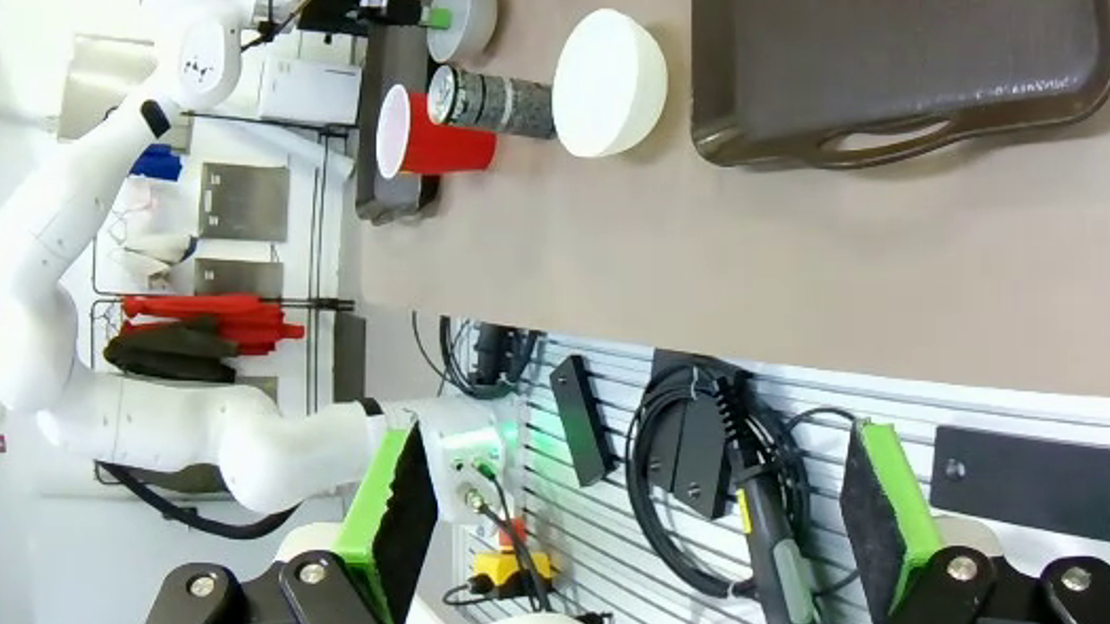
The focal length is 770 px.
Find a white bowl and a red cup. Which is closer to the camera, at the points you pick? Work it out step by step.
White bowl: at (609, 89), depth ≈ 54.7 cm
Red cup: at (421, 147), depth ≈ 75.1 cm
Comparison: 54.7 < 75.1
Answer: white bowl
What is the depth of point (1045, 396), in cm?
45.2
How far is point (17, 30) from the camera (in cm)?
281.2
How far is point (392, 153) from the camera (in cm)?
76.6
